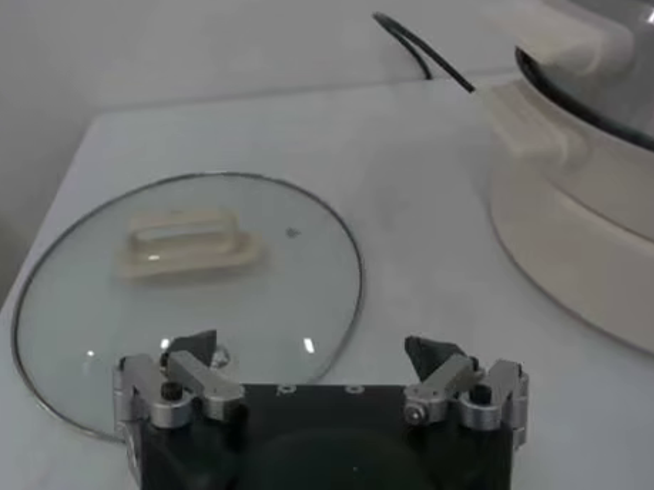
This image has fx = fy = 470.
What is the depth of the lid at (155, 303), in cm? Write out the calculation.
Physical size ≈ 28.4 cm
Endpoints: (13, 342), (356, 248)
Apparent size = sqrt((356 - 13)^2 + (342 - 248)^2) = 356 px
Depth = focal length * physical size / apparent size = 470 * 28.4 / 356 = 37.5 cm
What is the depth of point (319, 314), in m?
0.36
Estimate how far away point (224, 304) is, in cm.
37.1
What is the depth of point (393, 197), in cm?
46.9
